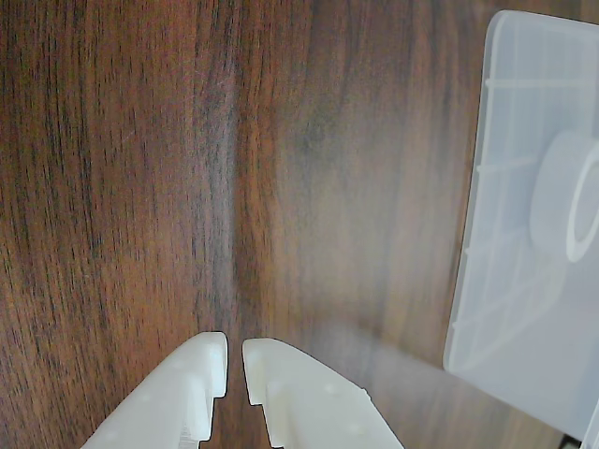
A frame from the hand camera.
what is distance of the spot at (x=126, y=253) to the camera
11.5cm
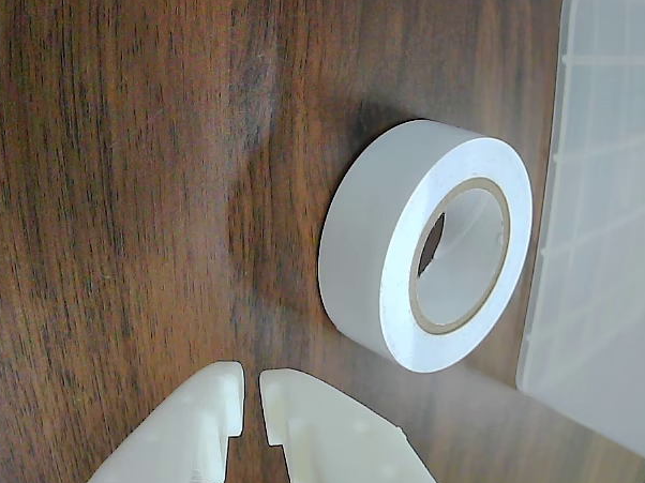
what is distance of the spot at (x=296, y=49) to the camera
11.8cm
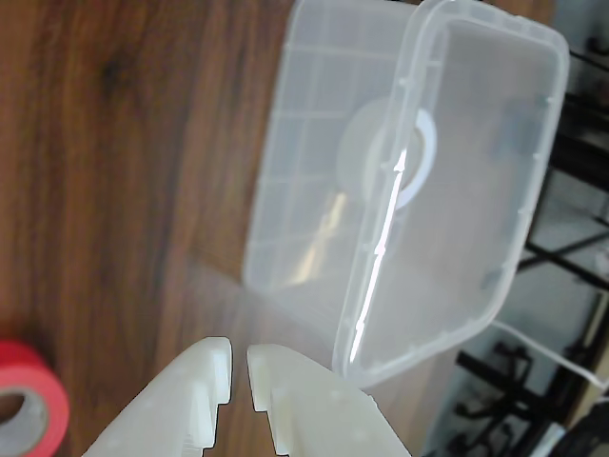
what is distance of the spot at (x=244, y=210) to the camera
20.2cm
